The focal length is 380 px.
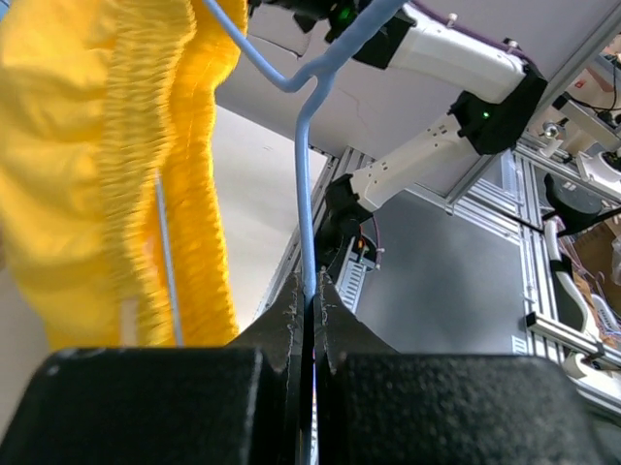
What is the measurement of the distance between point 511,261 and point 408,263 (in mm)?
307

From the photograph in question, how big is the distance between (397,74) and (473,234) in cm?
42.3

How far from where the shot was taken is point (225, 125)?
2.881 ft

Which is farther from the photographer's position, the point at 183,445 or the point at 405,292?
the point at 405,292

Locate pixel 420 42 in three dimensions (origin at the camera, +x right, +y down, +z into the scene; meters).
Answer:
(0.124, -0.225, 0.438)

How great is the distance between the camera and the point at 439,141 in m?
0.580

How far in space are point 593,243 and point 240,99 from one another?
2.384 metres

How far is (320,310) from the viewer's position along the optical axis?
0.103 m

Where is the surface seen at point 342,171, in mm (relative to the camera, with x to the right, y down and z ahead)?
(67, -152, 908)

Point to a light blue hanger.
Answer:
[305,193]

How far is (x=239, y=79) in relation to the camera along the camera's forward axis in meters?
0.919

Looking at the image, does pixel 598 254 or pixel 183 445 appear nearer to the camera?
pixel 183 445

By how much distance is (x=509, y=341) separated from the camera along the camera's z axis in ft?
2.529

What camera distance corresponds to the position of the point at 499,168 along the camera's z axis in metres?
1.163

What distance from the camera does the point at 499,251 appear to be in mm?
925

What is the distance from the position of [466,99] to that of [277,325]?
1.820ft

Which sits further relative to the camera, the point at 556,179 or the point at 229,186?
the point at 556,179

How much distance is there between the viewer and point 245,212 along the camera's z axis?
74.9cm
